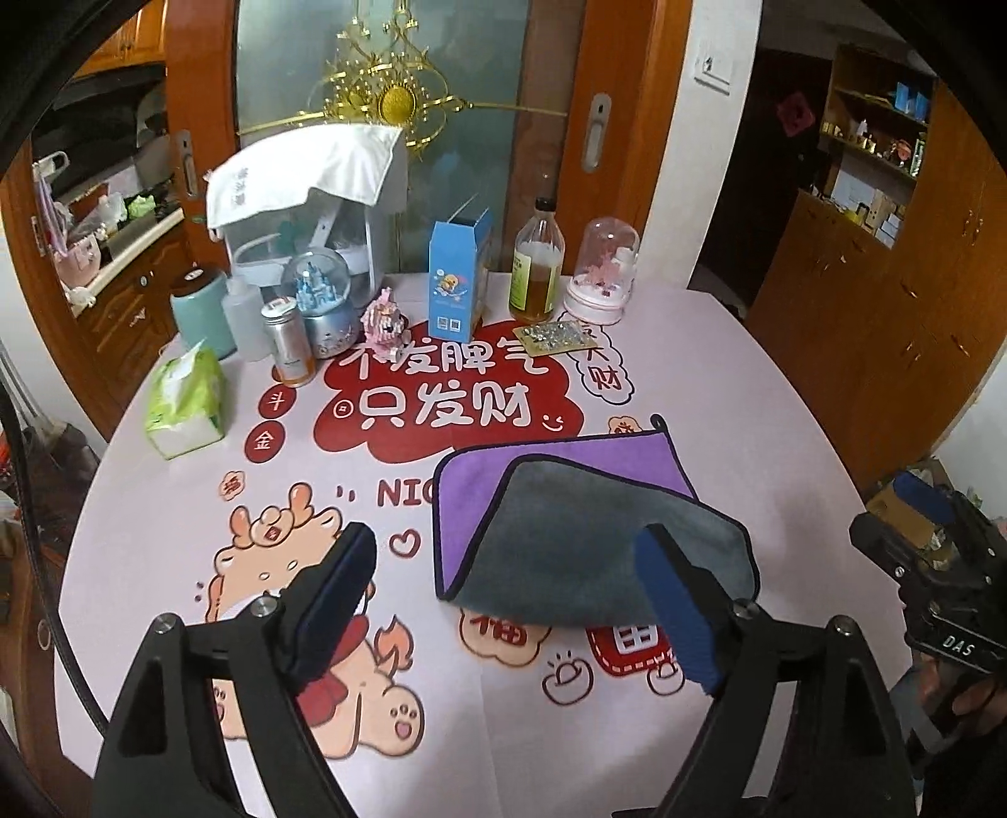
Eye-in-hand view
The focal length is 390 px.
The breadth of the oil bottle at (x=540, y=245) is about 7 centimetres.
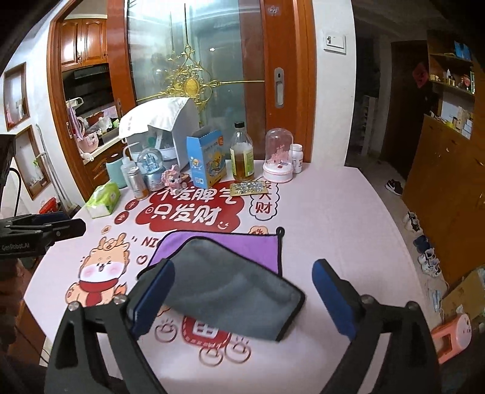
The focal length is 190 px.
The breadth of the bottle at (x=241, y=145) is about 7 centimetres.
